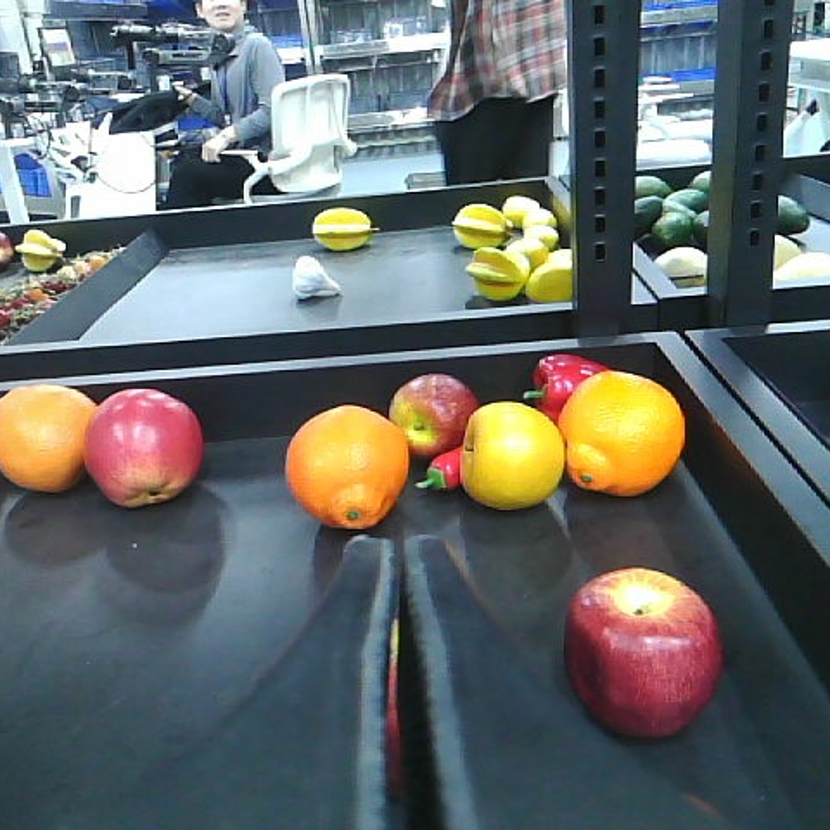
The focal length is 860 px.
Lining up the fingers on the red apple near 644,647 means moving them 12.3 cm right and 20.3 cm down.
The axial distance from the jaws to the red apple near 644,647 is 25.2 cm.
